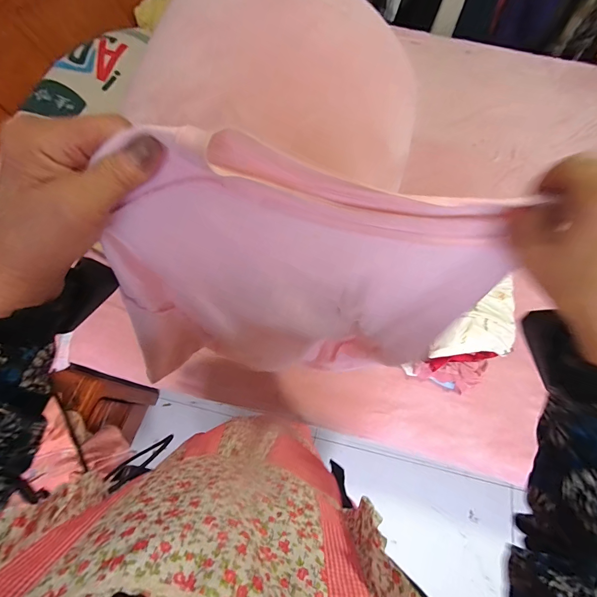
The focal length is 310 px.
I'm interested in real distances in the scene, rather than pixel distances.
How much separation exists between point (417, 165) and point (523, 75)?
37.83 inches

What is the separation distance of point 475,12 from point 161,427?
2589mm

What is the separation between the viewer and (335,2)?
0.657 m

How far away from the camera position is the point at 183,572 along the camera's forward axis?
6.61 inches

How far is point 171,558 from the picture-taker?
0.566 feet

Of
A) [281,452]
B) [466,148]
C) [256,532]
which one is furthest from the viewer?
[466,148]

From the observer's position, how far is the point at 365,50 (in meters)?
0.648

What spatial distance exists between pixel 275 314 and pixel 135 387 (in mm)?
1023

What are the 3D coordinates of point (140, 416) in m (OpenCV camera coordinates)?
(-0.567, 0.423, 1.121)

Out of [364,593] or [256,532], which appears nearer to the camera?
[364,593]

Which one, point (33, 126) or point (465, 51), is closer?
point (33, 126)

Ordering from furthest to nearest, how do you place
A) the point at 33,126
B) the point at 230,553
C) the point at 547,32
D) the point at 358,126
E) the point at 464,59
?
the point at 547,32
the point at 464,59
the point at 358,126
the point at 230,553
the point at 33,126

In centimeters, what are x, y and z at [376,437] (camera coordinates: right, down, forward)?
(20.6, 36.6, 82.8)

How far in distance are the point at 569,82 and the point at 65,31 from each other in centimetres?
200.1

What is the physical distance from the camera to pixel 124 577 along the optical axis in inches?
6.15

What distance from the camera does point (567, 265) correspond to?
20.6cm

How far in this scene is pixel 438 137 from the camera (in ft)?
3.977

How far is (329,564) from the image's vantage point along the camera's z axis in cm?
21.4

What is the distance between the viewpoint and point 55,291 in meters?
0.224

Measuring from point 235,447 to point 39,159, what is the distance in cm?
39.9

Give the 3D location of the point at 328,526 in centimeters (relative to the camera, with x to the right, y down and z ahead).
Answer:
(2.5, 18.5, 25.4)

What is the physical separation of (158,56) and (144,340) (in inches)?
23.86

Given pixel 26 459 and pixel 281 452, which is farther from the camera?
pixel 281 452
